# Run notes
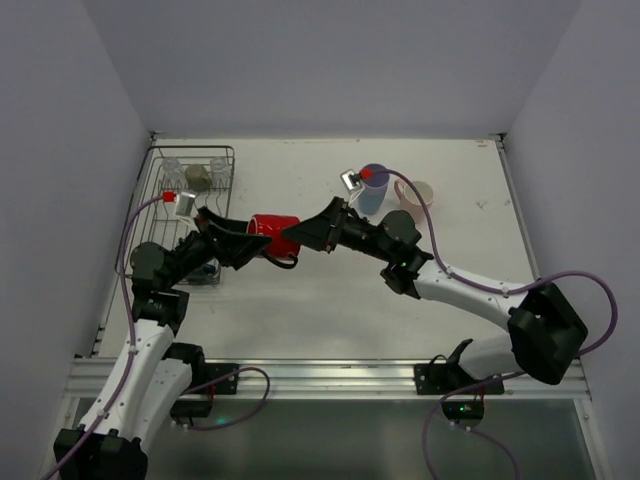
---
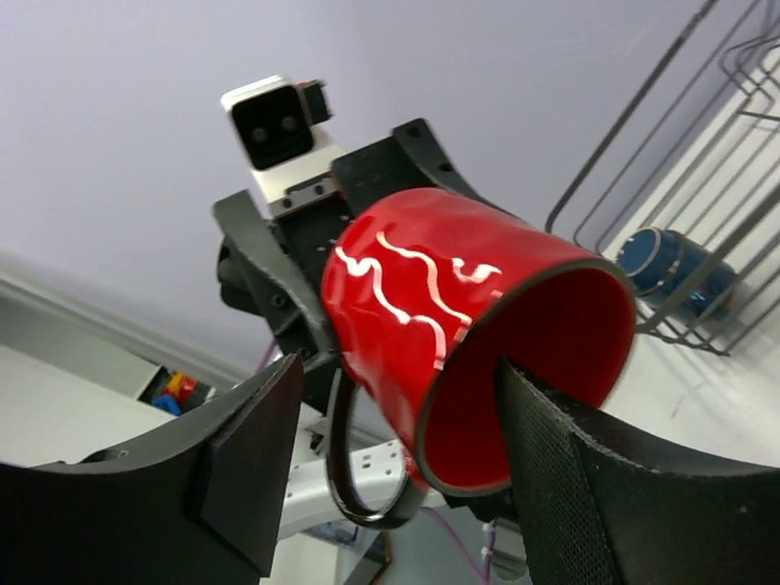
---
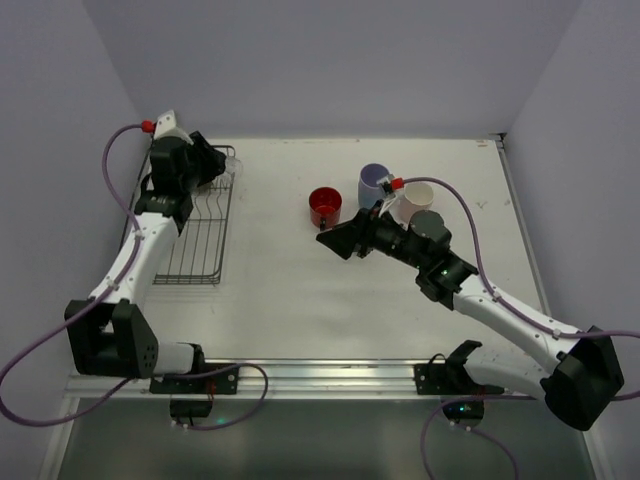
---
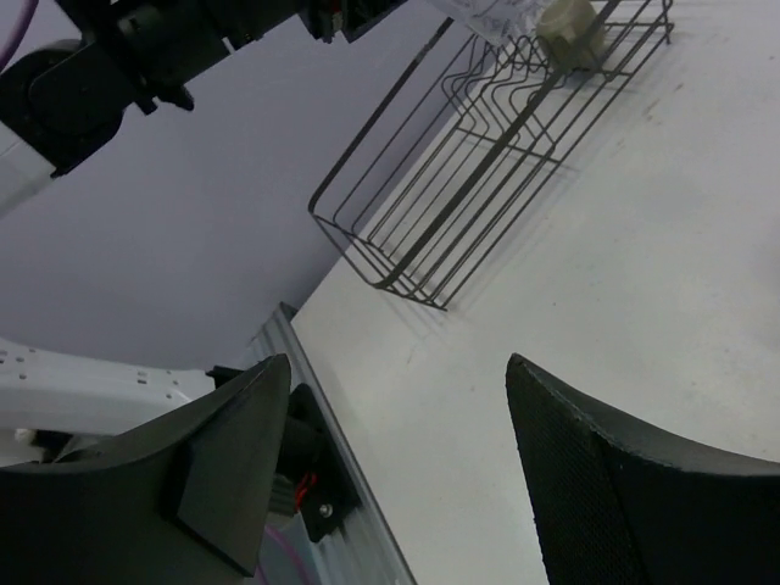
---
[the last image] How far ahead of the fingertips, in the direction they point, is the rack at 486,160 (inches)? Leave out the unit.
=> 11.5
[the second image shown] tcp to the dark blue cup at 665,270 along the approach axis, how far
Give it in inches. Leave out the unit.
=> 7.3
